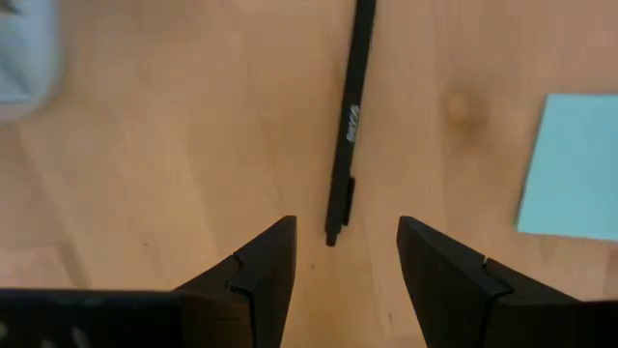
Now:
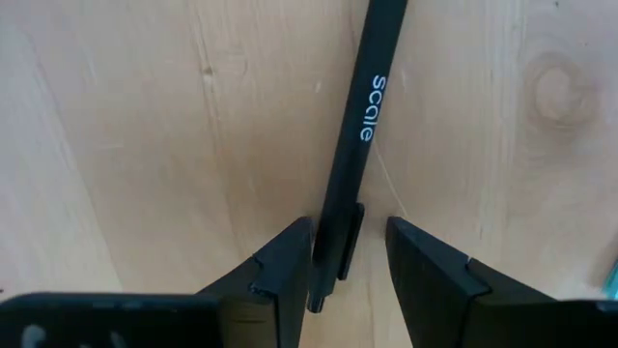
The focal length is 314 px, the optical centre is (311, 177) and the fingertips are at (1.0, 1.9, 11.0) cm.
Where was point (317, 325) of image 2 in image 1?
[332, 256]
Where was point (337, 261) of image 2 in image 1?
[341, 213]
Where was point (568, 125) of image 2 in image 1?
[470, 124]
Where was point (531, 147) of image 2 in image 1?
[451, 139]
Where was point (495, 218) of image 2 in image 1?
[437, 184]
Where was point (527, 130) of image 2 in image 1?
[447, 129]
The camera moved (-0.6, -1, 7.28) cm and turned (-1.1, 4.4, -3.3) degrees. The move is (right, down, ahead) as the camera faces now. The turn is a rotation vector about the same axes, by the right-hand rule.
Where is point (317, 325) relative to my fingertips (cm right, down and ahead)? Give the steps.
Match in image 1: (332, 256)
Lens distortion: small
Corrected for the turn = (332, 256) rotated by (1.1, -4.4, 3.3) degrees = (303, 250)
Disparity in y = 250 - 325 = -75 px
Pixels from centre = 250 - 177 = 73 px
Depth = (focal length * move down - pixels from centre * move ahead) / disparity = (314 * (-1) - 73 * 7.28) / (-75) = (-314 - 531.44) / (-75) = -845.44 / (-75) = 11.3 cm
Right of the camera = (x - centre x) * depth / focal length = (317 - 311) * 11.3 / 314 = 0.2 cm
Down from the camera = (y - centre y) * depth / focal length = (325 - 177) * 11.3 / 314 = 5.3 cm
From the fingertips = (right, down, depth) - fingertips = (0.2, 5.3, 11.3) - (1.0, 1.9, 11.0) = (-0.8, 3.4, 0.3) cm
Between the fingers? no
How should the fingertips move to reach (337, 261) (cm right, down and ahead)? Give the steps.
Match in image 1: (341, 213)
Lens distortion: small
Corrected for the turn = (341, 213) rotated by (1.1, -4.4, 3.3) degrees = (315, 208)
Disparity in y = 208 - 261 = -53 px
Pixels from centre = 208 - 177 = 31 px
Depth = (focal length * move down - pixels from centre * move ahead) / disparity = (314 * (-1) - 31 * 7.28) / (-53) = (-314 - 225.68) / (-53) = -539.68 / (-53) = 10.2 cm
Right of the camera = (x - centre x) * depth / focal length = (337 - 311) * 10.2 / 314 = 0.8 cm
Down from the camera = (y - centre y) * depth / focal length = (261 - 177) * 10.2 / 314 = 2.7 cm
From the fingertips = (right, down, depth) - fingertips = (0.8, 2.7, 10.2) - (1.0, 1.9, 11.0) = (-0.2, 0.8, -0.8) cm
Between the fingers? yes
